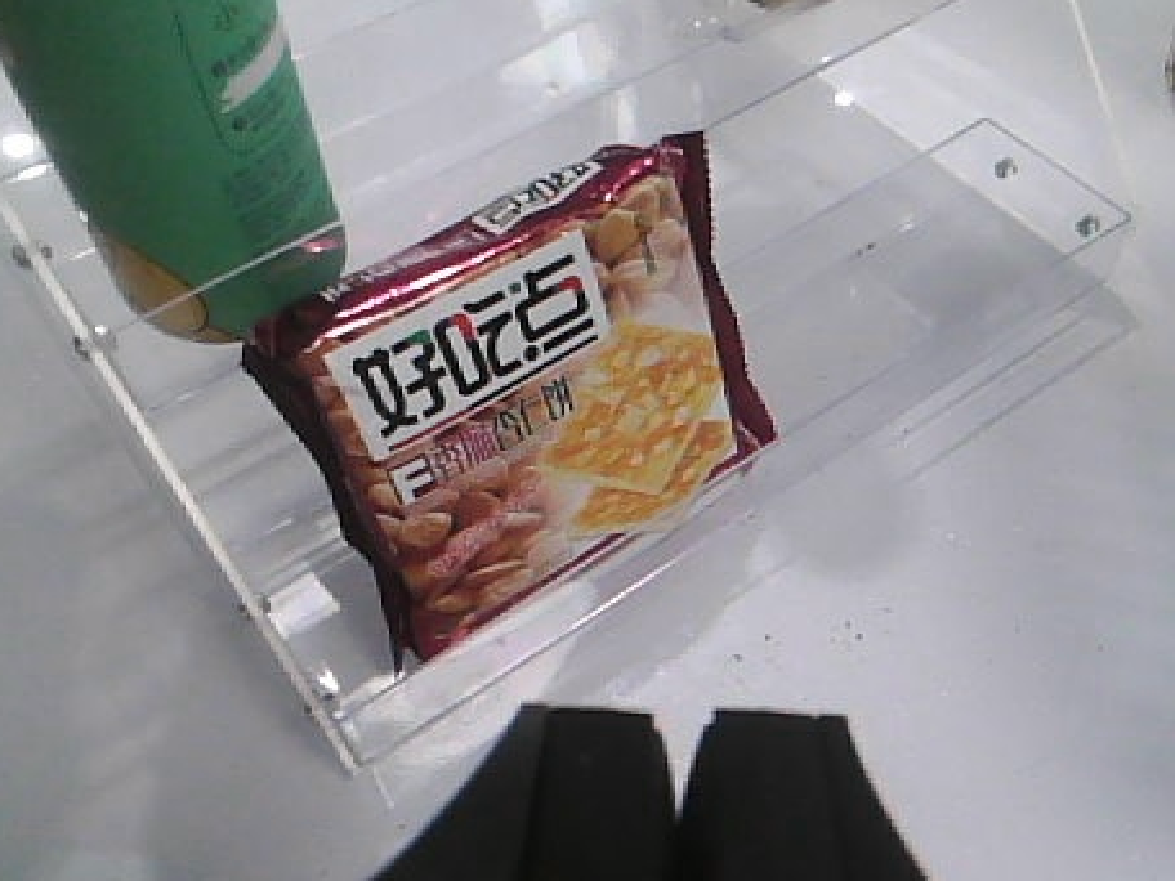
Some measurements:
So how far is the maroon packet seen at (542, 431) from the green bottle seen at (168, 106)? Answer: About 13.0cm.
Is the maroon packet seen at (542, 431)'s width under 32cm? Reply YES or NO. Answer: YES.
